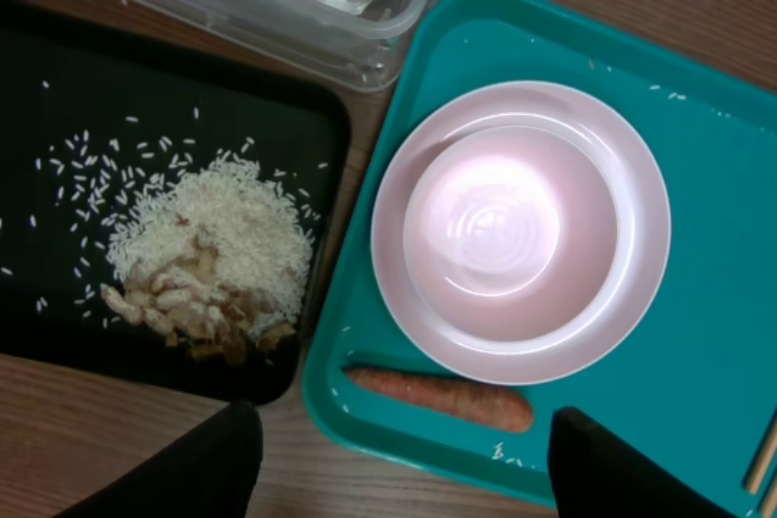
Report the distance the white bowl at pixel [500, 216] lies ahead of the fingertips along the gripper's heading. Measure in centimetres. -> 20.5 cm
How far does the camera sit from the carrot (centimetres)? -> 29.7 cm
After a 10 cm push forward along its pointing axis, is the end effector still shy of the pink-white plate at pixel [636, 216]? Return a boolean. -> true
How far are the pincers' tips from the black tray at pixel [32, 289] (centimetres)? -> 30.4 cm
